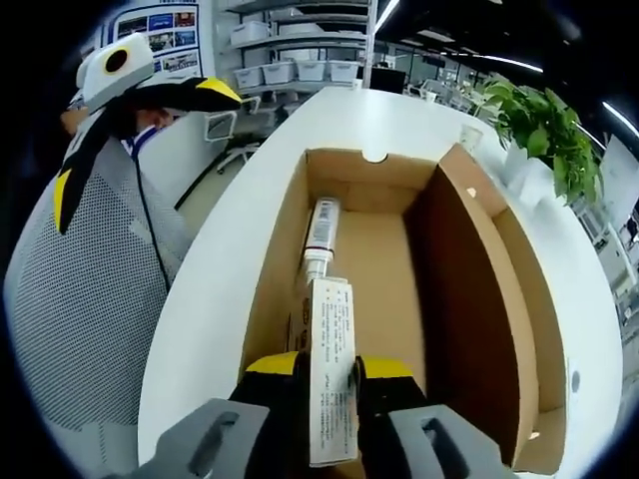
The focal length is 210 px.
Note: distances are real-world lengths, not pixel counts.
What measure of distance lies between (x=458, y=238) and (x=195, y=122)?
212.9cm

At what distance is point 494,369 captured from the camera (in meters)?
0.09

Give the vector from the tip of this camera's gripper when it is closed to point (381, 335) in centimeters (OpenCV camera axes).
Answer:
(3.6, 1.6, 4.9)

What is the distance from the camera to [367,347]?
16.9cm

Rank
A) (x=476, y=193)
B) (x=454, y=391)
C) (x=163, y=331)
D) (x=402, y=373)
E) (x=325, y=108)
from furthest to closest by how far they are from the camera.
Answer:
(x=325, y=108) > (x=476, y=193) > (x=163, y=331) > (x=454, y=391) > (x=402, y=373)

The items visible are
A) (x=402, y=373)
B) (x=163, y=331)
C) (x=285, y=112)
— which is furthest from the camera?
(x=285, y=112)

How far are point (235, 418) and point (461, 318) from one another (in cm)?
16.6

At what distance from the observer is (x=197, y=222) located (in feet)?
4.43

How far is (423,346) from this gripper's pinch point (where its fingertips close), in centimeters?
9.0

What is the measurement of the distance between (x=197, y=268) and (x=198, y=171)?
1936 millimetres

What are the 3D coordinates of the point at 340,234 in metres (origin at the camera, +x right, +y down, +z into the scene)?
(0.013, -0.026, 0.245)

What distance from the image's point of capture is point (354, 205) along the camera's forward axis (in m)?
0.26

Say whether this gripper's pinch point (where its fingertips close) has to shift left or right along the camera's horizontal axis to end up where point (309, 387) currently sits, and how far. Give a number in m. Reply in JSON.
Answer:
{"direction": "left", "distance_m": 0.022}

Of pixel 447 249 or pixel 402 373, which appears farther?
pixel 447 249

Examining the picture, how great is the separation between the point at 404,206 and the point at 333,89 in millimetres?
1169

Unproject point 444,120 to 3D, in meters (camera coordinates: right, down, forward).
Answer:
(0.529, -0.628, 0.712)

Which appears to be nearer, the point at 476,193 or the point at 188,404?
the point at 188,404

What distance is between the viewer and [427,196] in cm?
22.1

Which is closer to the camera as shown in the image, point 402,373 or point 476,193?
point 402,373

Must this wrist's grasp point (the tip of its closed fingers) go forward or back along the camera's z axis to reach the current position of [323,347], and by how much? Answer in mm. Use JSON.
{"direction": "back", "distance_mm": 18}

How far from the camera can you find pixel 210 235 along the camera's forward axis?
0.805 feet

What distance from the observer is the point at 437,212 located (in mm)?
199

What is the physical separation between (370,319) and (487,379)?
0.386 feet

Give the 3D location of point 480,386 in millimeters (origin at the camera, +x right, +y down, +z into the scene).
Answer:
(104, 90, 97)

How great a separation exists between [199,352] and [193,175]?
1977mm

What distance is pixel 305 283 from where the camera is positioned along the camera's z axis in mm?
194

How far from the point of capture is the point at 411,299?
0.648 ft
